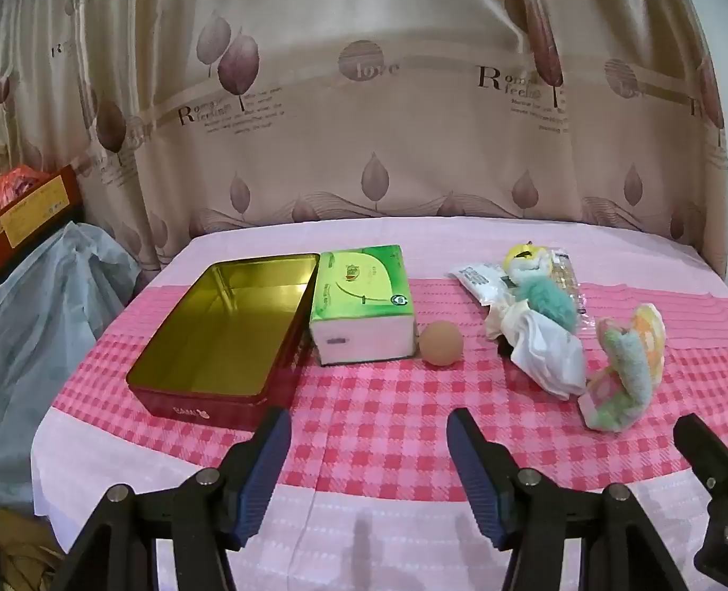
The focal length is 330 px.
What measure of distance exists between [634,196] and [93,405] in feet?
3.186

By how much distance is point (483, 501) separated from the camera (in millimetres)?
69

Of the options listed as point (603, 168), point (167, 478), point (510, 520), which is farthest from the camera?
point (603, 168)

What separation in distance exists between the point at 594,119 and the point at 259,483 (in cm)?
65.8

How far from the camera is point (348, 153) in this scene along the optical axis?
21.39 inches

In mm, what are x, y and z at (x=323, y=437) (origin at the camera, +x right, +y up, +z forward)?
(-34, -117, 250)

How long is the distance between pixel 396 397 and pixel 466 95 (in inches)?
18.93

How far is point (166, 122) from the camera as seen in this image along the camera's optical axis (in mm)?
522

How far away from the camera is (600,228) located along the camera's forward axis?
50.2 centimetres

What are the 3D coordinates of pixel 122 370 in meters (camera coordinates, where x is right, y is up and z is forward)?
(-0.328, -0.094, 0.342)

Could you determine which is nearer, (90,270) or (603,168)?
(603,168)

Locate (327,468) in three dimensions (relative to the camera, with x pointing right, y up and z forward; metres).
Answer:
(-0.029, -0.134, 0.226)

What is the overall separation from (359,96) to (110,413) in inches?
23.35

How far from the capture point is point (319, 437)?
25.0cm

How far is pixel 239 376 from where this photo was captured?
0.319m

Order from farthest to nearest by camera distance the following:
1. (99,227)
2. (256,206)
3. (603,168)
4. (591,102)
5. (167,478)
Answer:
(99,227), (256,206), (603,168), (591,102), (167,478)

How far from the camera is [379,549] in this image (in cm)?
16.7

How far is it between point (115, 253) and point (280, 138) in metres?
0.631

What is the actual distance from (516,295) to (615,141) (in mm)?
445

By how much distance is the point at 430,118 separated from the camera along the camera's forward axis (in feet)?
1.594

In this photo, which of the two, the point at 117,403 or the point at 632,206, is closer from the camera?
the point at 117,403

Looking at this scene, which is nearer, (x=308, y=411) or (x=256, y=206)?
(x=308, y=411)

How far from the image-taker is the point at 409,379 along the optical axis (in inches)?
11.55
